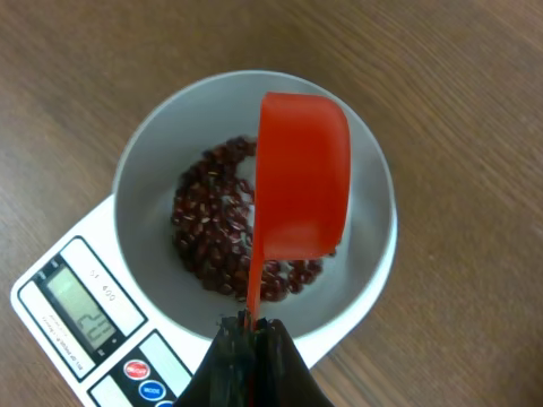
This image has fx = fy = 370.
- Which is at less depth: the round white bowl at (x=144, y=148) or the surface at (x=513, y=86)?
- the round white bowl at (x=144, y=148)
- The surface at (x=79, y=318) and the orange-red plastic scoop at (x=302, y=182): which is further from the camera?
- the surface at (x=79, y=318)
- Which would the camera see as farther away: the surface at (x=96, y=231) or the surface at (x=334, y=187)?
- the surface at (x=96, y=231)
